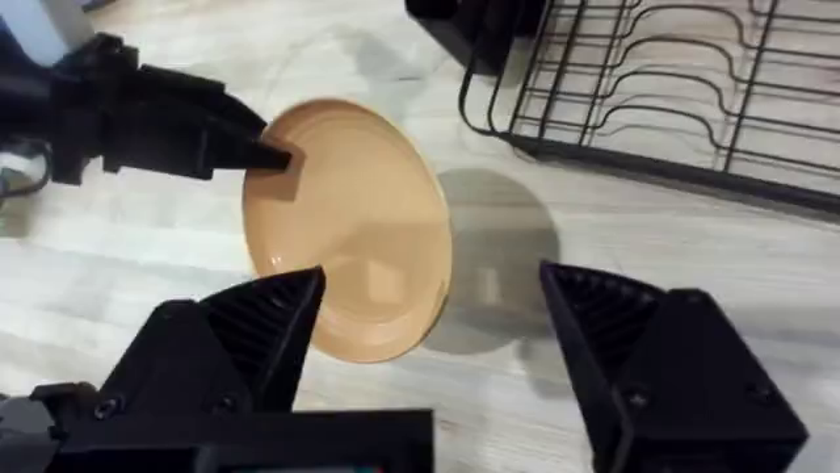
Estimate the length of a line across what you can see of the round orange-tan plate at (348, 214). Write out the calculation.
Real size ≈ 17.2 cm
Edges: (269, 126), (430, 329)
Apparent size = √((430 − 269)² + (329 − 126)²) = 259 px
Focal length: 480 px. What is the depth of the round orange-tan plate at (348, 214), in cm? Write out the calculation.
Distance = focal length × real size ÷ apparent size = 480 × 17.2 ÷ 259 = 31.9 cm
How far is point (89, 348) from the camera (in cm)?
66.6
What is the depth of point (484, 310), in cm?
43.7
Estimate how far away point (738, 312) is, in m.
0.36
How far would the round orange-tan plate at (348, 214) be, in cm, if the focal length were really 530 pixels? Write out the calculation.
Distance = focal length × real size ÷ apparent size = 530 × 17.2 ÷ 259 = 35.2 cm
